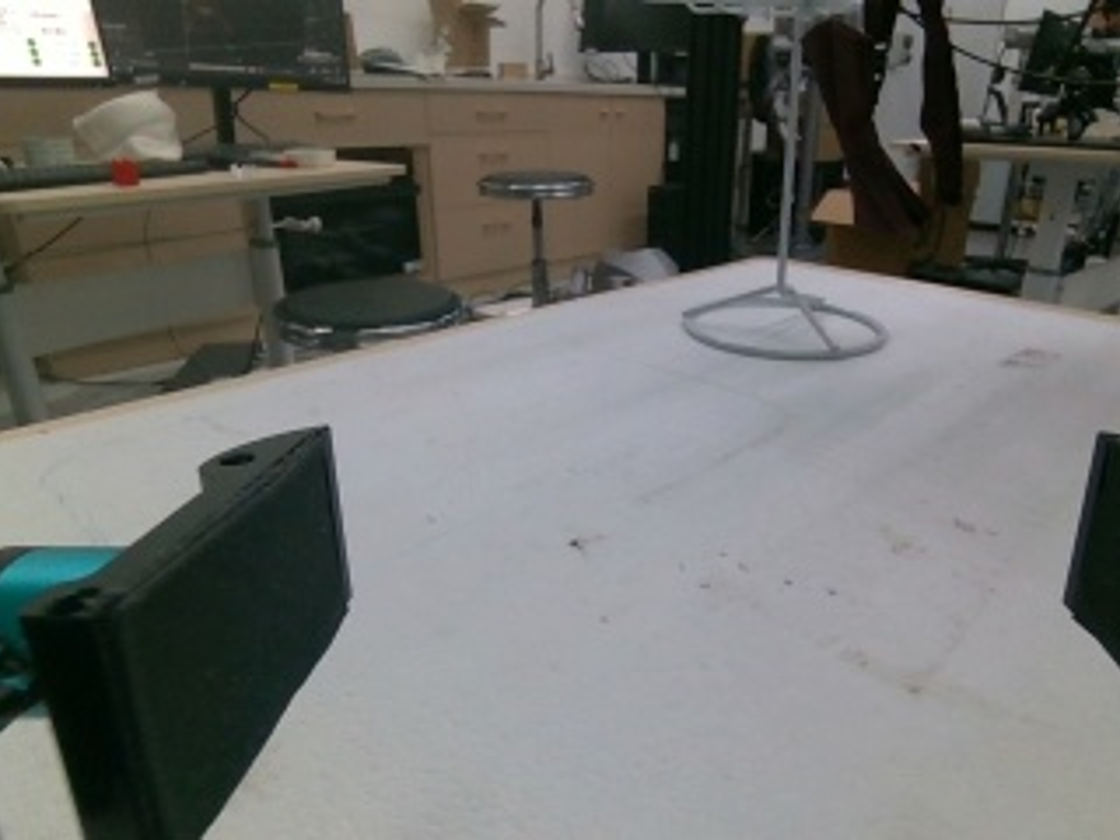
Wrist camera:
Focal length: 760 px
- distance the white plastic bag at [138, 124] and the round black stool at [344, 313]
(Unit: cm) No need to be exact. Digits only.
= 73
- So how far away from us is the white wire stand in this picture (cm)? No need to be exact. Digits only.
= 52
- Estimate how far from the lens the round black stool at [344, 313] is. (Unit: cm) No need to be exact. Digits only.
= 127
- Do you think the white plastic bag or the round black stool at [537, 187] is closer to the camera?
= white plastic bag
